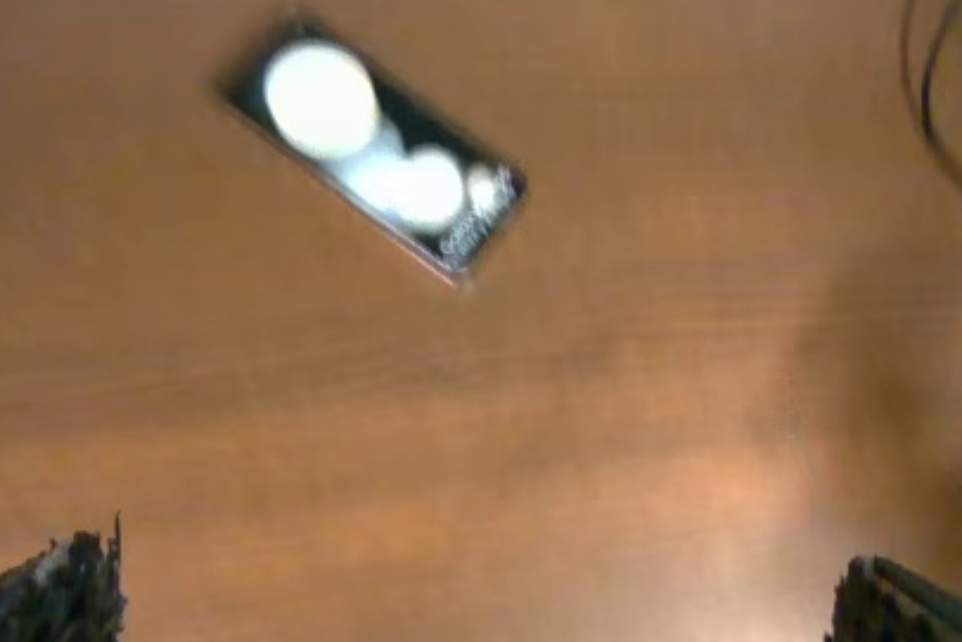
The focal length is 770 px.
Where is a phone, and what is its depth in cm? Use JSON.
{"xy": [434, 188], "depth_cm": 42.0}
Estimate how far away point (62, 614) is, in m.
0.08
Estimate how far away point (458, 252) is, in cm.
41.5
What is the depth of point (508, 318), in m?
0.41
